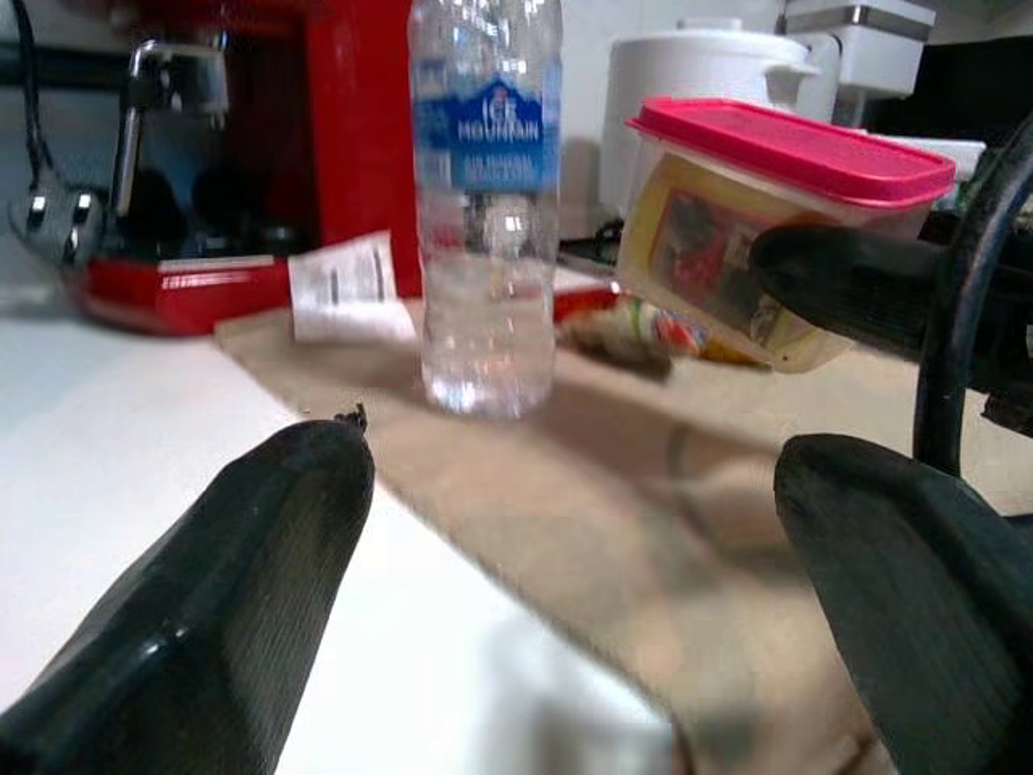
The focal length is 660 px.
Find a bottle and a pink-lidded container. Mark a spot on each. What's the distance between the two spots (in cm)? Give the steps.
Bottle: pixel (486, 55), depth ≈ 23.7 cm
Pink-lidded container: pixel (730, 170), depth ≈ 20.3 cm
Difference in the image plane ≈ 9.5 cm
Depth difference = 23.7 − 20.3 = 3.4 cm
Total distance = √(difference in the image plane² + depth difference²) = √(9.5² + 3.4²) = 10.1 cm
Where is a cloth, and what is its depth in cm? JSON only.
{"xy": [618, 507], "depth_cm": 22.7}
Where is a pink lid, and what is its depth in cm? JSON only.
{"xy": [844, 165], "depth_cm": 18.2}
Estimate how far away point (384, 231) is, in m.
0.432
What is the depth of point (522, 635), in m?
0.170
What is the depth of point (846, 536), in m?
0.084
